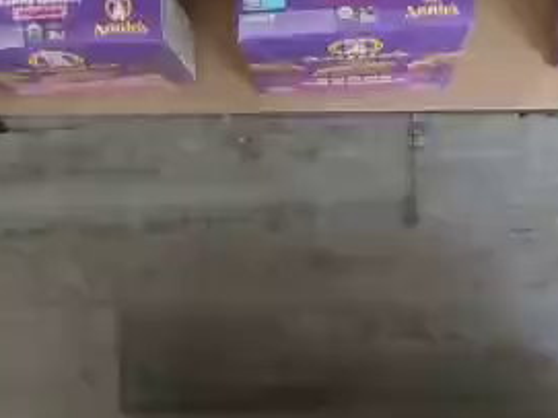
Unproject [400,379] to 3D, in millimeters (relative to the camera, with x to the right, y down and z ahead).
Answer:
(98, 138, 991)

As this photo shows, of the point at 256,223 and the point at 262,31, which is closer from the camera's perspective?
the point at 262,31

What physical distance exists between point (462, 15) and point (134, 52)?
0.201 m

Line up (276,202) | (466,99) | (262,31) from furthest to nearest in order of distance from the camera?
1. (276,202)
2. (466,99)
3. (262,31)

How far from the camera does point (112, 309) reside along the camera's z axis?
3.309 ft

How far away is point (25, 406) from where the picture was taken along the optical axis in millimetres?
1008

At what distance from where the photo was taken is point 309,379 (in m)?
0.996

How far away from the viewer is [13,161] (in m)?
1.020

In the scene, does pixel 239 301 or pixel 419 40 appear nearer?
pixel 419 40

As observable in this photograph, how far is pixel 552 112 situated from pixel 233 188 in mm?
260

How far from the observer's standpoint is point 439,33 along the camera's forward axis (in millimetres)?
738

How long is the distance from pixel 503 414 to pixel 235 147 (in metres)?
0.305

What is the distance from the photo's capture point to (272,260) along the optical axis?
100.3 cm

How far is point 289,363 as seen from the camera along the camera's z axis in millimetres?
997

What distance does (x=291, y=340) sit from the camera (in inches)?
39.31

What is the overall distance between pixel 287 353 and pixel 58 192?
0.746 ft

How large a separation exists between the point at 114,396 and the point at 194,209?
166 mm

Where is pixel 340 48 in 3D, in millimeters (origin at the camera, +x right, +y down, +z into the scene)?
(38, -98, 766)

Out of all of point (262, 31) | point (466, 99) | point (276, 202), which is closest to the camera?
point (262, 31)

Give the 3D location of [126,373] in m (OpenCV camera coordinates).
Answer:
(-0.124, 0.134, 1.005)

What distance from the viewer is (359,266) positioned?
0.998 metres

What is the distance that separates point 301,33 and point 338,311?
0.328 m
